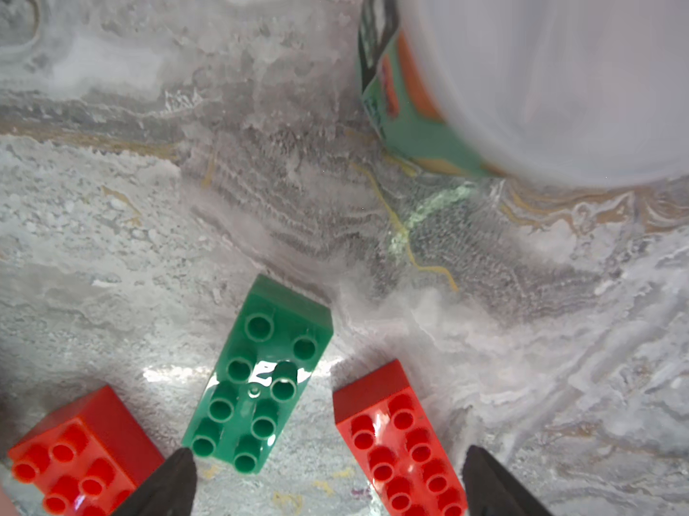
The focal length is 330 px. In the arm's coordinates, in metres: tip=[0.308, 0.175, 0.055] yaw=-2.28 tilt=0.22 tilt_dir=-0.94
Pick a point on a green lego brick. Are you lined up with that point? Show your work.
Green lego brick: at (279, 337)
Spot straight below the gripper: (323, 382)
Offset right in the image ≈ -0.016 m
Offset up in the image ≈ 0.029 m
Image right, in the arm's axes = (cos(yaw), sin(yaw)) = (cos(-2.28), sin(-2.28)) = (-0.651, -0.759)
Image up, in the arm's axes = (-sin(yaw), cos(yaw)) = (0.759, -0.651)
Move = offset right × image right + offset up × image up = -0.016 × (-0.651, -0.759) + 0.029 × (0.759, -0.651) = (0.032, -0.007) m
New position = tip + move = (0.308, 0.175) + (0.032, -0.007) = (0.340, 0.168) m
Distance to move = √(0.032² + (-0.007)²) = 0.033 m
Lined up (within 0.02 m)? 0.033 ≥ 0.02, so no
